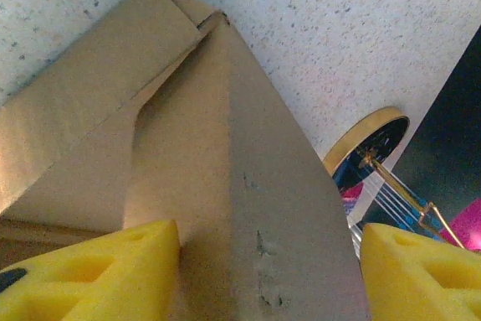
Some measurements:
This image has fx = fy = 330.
Suppose a sheet of paper hides the photo's left half. Would most of the disc at (370, 139) be hidden?
Answer: No
Does the left side of the frame lie nearer to the disc at (370, 139) than the right side does?
Answer: No
